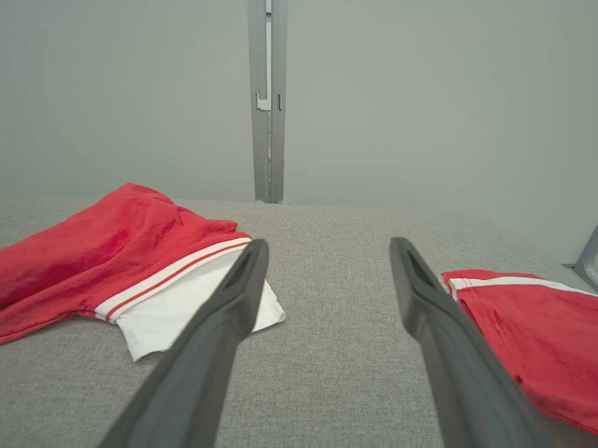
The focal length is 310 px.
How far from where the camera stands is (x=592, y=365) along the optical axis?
188mm

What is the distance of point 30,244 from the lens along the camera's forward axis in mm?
264

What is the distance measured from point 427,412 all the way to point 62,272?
0.31 m

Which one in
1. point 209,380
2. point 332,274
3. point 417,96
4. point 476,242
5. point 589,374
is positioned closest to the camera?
point 209,380

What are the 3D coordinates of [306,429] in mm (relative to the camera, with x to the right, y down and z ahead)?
(4, 134, 197)

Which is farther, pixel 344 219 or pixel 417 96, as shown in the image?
pixel 417 96

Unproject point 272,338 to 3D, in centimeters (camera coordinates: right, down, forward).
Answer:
(-2.2, 9.4, 25.2)

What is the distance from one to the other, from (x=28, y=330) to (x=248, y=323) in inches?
10.15

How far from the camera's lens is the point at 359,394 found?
0.708ft

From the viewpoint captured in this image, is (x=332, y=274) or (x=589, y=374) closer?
(x=589, y=374)

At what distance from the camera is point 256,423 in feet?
0.65

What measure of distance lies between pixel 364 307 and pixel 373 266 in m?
0.07

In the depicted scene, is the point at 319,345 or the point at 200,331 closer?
the point at 200,331

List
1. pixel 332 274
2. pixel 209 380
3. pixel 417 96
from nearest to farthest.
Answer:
pixel 209 380
pixel 332 274
pixel 417 96

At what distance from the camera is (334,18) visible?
61.4 centimetres

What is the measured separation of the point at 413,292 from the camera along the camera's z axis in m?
0.08

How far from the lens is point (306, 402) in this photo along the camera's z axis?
0.21 meters

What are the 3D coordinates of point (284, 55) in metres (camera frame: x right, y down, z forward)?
(-0.032, -0.359, 0.648)

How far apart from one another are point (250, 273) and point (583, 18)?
92.7cm

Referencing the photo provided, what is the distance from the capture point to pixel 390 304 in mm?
292

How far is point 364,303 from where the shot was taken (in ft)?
0.96

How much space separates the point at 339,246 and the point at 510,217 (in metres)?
0.70

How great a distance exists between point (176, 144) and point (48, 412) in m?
0.63
